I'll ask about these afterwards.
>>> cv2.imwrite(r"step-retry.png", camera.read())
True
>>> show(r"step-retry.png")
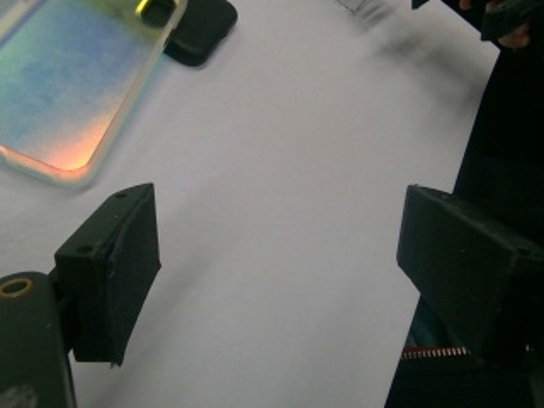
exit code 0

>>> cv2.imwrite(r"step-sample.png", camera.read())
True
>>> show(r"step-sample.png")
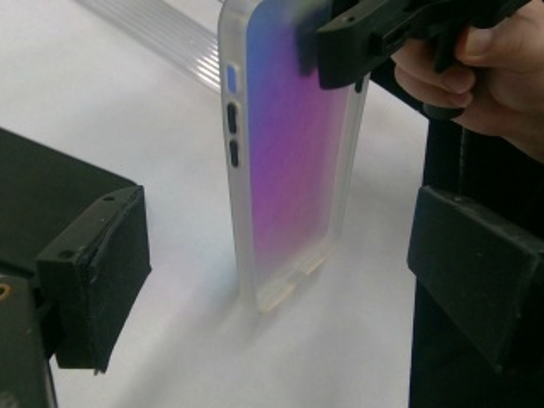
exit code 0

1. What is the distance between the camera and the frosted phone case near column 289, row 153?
approximately 15.2 centimetres
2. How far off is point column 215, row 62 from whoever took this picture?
approximately 35.7 centimetres
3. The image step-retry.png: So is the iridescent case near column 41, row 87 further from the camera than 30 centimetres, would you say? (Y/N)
N
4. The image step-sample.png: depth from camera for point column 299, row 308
approximately 23.1 centimetres
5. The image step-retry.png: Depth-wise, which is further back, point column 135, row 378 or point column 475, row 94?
point column 475, row 94
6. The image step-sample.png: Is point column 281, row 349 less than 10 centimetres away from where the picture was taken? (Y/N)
N
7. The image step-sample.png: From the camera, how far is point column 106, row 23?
approximately 31.6 centimetres
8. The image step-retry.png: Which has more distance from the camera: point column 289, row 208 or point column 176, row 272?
point column 289, row 208
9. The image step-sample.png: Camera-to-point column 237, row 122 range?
approximately 11.5 centimetres
